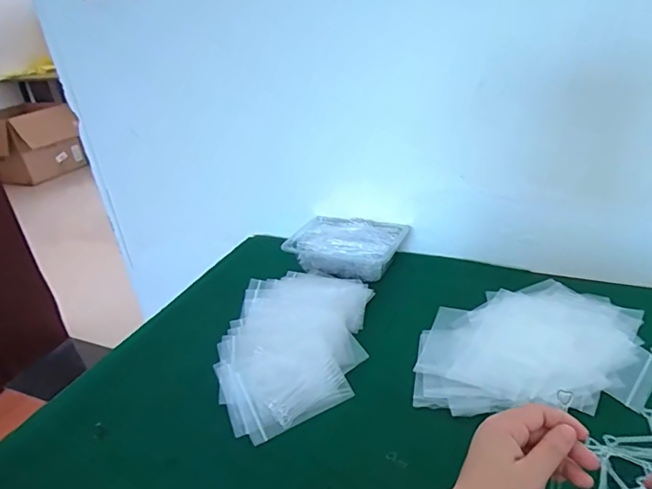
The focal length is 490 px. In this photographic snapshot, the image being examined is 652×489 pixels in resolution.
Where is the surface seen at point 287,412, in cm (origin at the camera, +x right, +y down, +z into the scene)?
(-4.1, 18.0, 52.4)

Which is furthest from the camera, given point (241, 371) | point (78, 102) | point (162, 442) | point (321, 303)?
point (78, 102)

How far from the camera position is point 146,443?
0.511 m

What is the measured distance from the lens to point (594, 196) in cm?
74.9

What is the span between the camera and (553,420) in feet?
1.211

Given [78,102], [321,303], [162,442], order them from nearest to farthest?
[162,442] < [321,303] < [78,102]

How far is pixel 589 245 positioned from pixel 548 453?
489 mm

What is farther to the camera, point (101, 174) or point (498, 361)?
point (101, 174)

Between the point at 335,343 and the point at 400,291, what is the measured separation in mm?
138

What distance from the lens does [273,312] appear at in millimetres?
631

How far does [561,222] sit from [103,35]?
0.859 m

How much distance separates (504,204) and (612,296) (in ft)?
0.805

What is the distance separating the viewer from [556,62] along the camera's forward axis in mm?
762

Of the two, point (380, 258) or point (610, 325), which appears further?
point (380, 258)

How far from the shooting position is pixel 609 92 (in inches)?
28.73

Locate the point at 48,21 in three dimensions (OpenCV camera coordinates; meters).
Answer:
(-0.450, -0.362, 0.810)

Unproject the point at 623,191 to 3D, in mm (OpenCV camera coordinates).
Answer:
(454, -81, 722)

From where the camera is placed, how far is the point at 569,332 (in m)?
0.559

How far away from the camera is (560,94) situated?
2.517ft

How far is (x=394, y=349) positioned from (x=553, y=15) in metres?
0.578

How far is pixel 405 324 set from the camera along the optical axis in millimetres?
630

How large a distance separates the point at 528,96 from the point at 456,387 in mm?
518

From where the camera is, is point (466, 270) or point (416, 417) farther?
point (466, 270)
